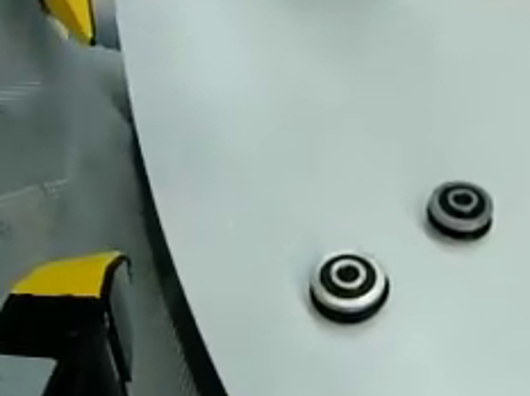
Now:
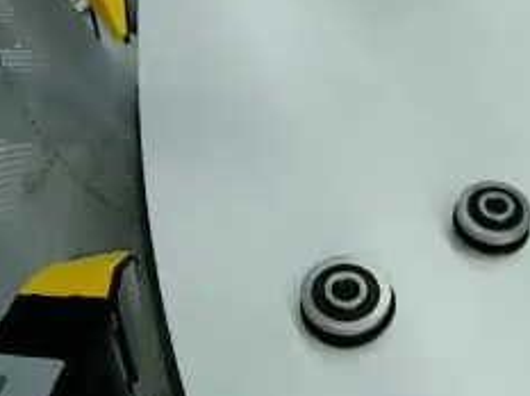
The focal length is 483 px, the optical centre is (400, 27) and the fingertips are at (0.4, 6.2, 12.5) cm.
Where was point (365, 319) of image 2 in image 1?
[364, 297]
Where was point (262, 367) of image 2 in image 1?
[281, 345]
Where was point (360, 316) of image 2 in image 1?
[360, 294]
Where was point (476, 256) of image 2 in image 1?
[448, 241]
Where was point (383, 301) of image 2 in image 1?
[379, 283]
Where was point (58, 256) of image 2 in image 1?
[53, 257]
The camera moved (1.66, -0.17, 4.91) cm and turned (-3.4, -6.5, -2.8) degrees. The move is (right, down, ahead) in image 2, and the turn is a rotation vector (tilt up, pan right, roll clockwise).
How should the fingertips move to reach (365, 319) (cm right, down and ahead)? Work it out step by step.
In image 1: (364, 297)
Lens distortion: too large to triangulate
Estimated depth ≈ 18.3 cm
Right of the camera ≈ -1.6 cm
Down from the camera ≈ 12.7 cm
Offset = (right, down, depth) − fingertips = (-1.6, 12.7, 18.3) − (0.4, 6.2, 12.5) = (-2.0, 6.5, 5.8) cm
Between the fingers? no
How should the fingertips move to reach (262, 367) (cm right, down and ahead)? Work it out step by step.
In image 1: (281, 345)
Lens distortion: too large to triangulate
Estimated depth ≈ 17.1 cm
Right of the camera ≈ -6.2 cm
Down from the camera ≈ 15.2 cm
Offset = (right, down, depth) − fingertips = (-6.2, 15.2, 17.1) − (0.4, 6.2, 12.5) = (-6.6, 9.0, 4.6) cm
Between the fingers? no
